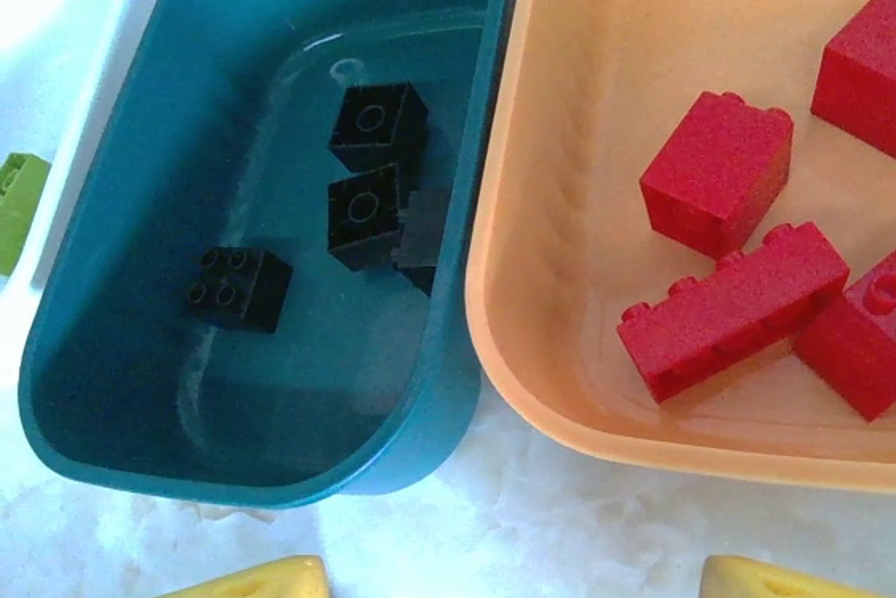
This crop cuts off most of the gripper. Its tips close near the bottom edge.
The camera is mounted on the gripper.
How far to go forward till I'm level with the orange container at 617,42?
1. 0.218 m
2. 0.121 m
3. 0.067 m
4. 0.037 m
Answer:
1. 0.218 m
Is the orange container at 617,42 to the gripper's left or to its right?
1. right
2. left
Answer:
1. right
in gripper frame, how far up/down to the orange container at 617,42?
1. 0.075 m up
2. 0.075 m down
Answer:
1. 0.075 m up
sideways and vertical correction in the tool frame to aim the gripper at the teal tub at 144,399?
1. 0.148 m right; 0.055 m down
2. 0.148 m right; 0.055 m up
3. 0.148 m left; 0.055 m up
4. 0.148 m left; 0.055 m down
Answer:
4. 0.148 m left; 0.055 m down
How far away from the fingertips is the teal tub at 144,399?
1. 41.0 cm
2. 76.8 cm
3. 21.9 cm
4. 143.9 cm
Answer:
3. 21.9 cm
